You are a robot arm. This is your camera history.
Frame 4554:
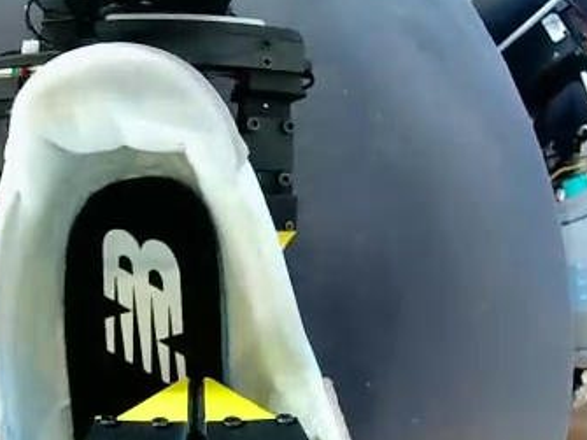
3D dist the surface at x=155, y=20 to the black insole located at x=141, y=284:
94 mm
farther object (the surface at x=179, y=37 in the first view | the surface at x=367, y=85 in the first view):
the surface at x=367, y=85 in the first view
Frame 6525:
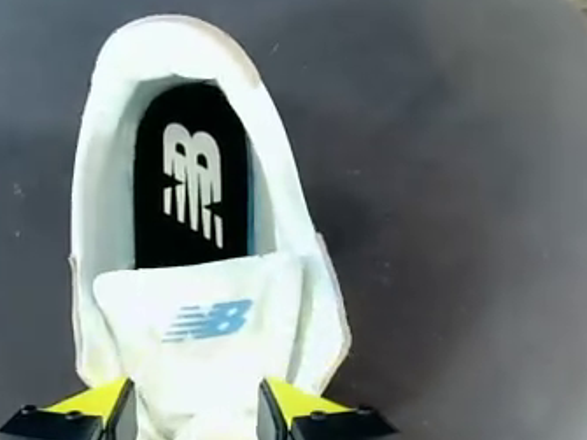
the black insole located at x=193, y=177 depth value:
168 mm
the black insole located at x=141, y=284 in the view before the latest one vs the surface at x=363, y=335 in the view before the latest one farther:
the surface at x=363, y=335 in the view before the latest one
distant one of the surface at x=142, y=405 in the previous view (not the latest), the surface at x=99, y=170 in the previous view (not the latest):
the surface at x=99, y=170 in the previous view (not the latest)
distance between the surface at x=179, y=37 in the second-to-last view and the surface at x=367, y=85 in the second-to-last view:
162 mm
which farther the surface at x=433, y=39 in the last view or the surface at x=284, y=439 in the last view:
the surface at x=433, y=39 in the last view
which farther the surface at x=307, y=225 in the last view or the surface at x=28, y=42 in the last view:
the surface at x=28, y=42 in the last view
